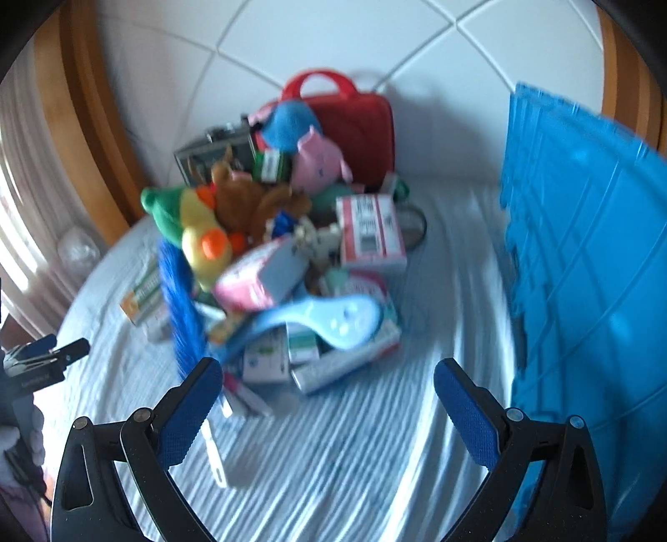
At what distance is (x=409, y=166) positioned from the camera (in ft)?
1.960

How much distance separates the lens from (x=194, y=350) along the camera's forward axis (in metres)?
0.286

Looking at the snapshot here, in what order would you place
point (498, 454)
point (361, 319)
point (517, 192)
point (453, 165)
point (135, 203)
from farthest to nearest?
point (135, 203) → point (453, 165) → point (517, 192) → point (361, 319) → point (498, 454)

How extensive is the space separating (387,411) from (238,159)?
0.607 meters

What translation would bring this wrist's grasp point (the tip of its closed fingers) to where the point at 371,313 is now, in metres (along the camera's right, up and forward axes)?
(0.035, 0.012, 0.087)

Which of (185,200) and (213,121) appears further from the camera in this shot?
(213,121)

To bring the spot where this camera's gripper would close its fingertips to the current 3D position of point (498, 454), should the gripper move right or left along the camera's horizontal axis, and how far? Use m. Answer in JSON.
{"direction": "right", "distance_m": 0.049}

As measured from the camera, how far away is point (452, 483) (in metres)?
0.187

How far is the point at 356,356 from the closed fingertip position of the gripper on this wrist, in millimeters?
155

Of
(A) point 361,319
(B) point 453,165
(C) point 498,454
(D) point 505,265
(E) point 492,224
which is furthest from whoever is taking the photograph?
(B) point 453,165

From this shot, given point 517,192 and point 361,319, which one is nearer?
point 361,319

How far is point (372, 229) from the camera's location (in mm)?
331

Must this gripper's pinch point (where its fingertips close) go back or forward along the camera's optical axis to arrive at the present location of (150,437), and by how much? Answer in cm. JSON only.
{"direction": "back", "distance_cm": 7.5}

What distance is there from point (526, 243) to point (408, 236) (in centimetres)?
20.8

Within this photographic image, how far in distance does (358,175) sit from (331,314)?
343 mm

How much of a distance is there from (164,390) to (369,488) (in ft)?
1.017

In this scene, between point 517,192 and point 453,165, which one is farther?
point 453,165

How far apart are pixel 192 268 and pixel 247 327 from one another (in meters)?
0.124

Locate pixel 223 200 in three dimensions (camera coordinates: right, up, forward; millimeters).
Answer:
(-163, 131, 363)

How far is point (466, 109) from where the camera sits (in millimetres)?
443

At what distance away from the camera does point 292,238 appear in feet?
1.051

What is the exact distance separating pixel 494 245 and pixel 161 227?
55.8 cm

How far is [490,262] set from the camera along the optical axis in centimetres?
37.0

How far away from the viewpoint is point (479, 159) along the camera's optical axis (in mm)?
527

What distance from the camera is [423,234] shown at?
0.421 meters

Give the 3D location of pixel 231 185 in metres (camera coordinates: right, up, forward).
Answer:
(-0.153, 0.157, 0.365)

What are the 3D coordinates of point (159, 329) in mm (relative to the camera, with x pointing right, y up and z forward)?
(-283, -75, 359)
